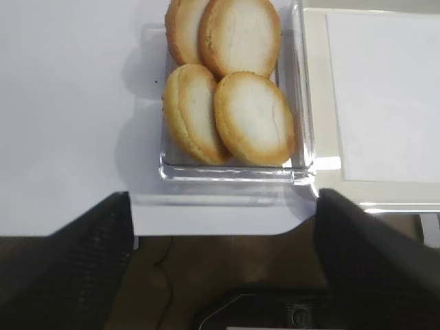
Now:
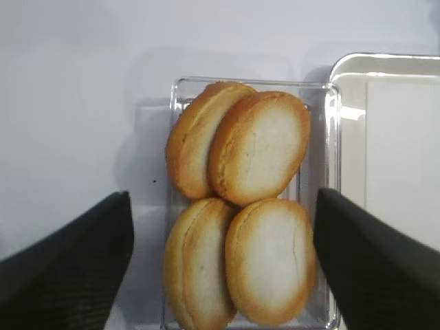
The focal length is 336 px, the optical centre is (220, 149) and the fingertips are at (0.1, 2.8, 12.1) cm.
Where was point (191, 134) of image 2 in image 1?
[185, 1]
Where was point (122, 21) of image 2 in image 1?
out of view
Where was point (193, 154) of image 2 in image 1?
[187, 22]
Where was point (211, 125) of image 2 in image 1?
[201, 3]
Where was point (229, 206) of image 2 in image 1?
[216, 79]
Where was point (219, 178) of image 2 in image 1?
[207, 41]
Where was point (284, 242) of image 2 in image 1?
[264, 106]
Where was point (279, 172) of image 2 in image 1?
[257, 60]
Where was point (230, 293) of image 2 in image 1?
[218, 124]
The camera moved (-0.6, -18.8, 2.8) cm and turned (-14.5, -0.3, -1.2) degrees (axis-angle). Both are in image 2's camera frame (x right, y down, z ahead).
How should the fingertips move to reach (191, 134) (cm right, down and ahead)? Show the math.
In image 1: (185, 1)
Lens distortion: small
With the camera's turn undone = (185, 1) rotated by (14.5, 0.3, 1.2) degrees = (186, -117)
Parallax in y = -117 - 134 = -251 px
Pixels from centre = -117 - 149 = -266 px
Depth = (focal length * move down - pixels from centre * move ahead) / parallax = (336 * (-18.8) - (-266) * 2.8) / (-251) = (-6316.8 - (-744.8)) / (-251) = -5572 / (-251) = 22.2 cm
Right of the camera = (x - centre x) * depth / focal length = (191 - 220) * 22.2 / 336 = -1.9 cm
Down from the camera = (y - centre y) * depth / focal length = (134 - 149) * 22.2 / 336 = -1.0 cm
Offset = (right, down, depth) - fingertips = (-1.9, -1.0, 22.2) - (0.1, 2.8, 12.1) = (-2.0, -3.8, 10.1) cm
Between the fingers? no
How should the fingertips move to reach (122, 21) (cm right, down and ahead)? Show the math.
In image 1: out of view, so can't triangulate
Depth ≈ 30.5 cm
Right of the camera = (x - centre x) * depth / focal length = (122 - 220) * 30.5 / 336 = -8.9 cm
Down from the camera = (y - centre y) * depth / focal length = (21 - 149) * 30.5 / 336 = -11.6 cm
Offset = (right, down, depth) - fingertips = (-8.9, -11.6, 30.5) - (0.1, 2.8, 12.1) = (-9.0, -14.4, 18.4) cm
Between the fingers? no
